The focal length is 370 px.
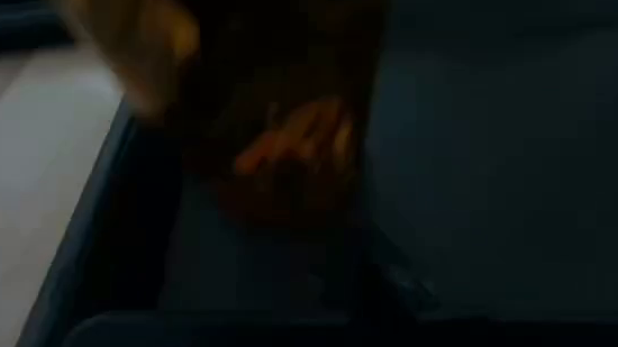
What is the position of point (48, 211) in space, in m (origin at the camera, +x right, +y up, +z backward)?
(-0.085, -0.013, -0.123)

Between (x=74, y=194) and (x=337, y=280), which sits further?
(x=74, y=194)

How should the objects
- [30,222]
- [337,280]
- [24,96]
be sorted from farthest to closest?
1. [24,96]
2. [30,222]
3. [337,280]

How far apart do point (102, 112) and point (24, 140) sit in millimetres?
31

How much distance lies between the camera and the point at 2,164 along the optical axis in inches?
5.55

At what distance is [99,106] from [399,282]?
143 millimetres

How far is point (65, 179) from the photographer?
0.131 metres

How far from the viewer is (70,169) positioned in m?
0.134

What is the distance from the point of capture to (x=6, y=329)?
9.8 cm

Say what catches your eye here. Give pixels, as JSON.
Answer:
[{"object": "amber cup", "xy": [270, 145]}]

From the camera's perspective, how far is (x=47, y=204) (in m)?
0.124

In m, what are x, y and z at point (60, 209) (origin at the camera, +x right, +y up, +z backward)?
(-0.081, -0.012, -0.122)

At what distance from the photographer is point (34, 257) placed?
11.2 centimetres

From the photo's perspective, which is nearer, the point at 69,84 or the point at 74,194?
the point at 74,194

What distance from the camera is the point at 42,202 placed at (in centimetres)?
12.6

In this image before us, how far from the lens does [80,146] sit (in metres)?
0.141

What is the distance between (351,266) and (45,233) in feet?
0.326
